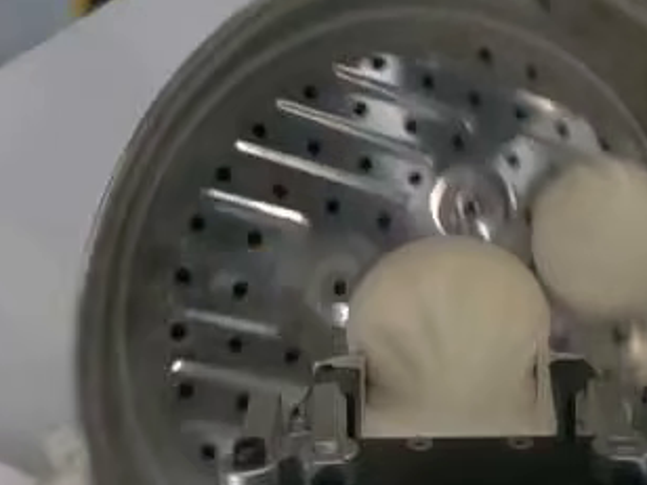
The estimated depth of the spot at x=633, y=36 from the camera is 11 in.
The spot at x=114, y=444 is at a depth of 10 in.
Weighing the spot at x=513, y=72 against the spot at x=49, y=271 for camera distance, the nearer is the spot at x=513, y=72.
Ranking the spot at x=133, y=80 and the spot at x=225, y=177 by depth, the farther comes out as the spot at x=133, y=80.
